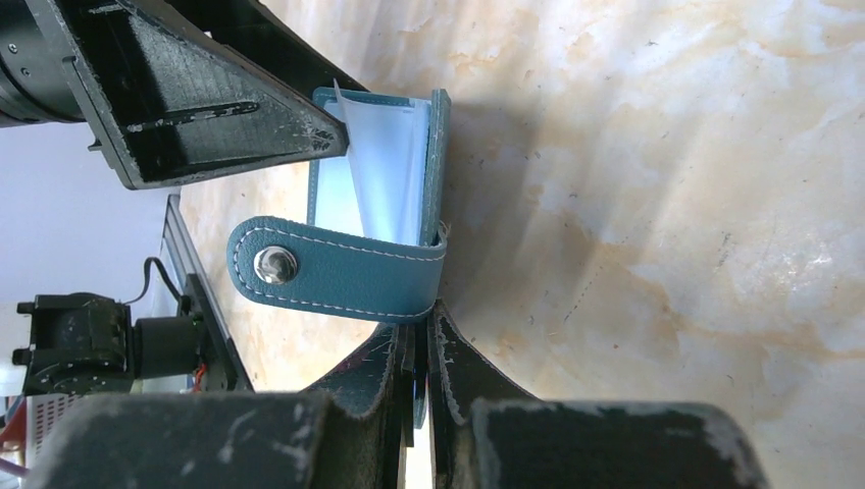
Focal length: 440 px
What lateral correction lines the TCP up with the card holder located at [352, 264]? Reply in plain English.

To line the gripper up with the card holder, it needs to move 1.6 centimeters to the left.

